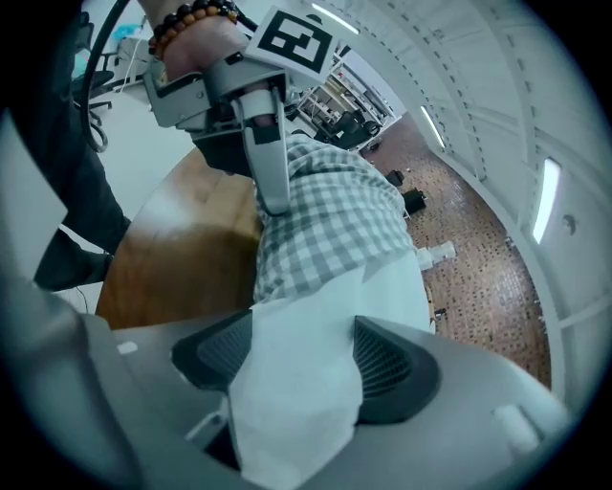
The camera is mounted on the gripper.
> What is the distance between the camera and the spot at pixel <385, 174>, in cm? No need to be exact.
453 centimetres from the camera.
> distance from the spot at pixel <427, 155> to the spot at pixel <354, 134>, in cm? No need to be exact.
I'd say 432 centimetres.
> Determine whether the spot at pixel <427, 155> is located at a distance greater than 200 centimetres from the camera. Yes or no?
yes
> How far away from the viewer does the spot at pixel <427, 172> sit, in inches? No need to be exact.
The depth is 126 inches.
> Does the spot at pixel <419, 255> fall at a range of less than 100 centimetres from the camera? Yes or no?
no
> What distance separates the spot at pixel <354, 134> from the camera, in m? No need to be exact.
The camera is 1.25 metres from the spot at pixel <354, 134>.
